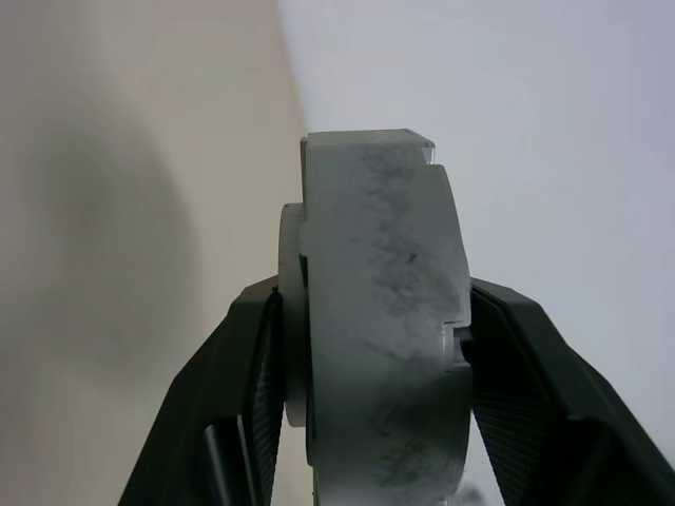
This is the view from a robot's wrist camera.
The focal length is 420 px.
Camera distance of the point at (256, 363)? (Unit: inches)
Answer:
2.6
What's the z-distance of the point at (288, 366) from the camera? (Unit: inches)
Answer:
3.2
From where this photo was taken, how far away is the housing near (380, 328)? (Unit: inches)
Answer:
2.7
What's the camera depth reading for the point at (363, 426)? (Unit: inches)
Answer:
2.8
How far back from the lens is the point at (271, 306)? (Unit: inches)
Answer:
3.1
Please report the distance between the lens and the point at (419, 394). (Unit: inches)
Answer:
2.8
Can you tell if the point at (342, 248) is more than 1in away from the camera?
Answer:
yes
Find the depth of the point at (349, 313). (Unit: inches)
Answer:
2.8
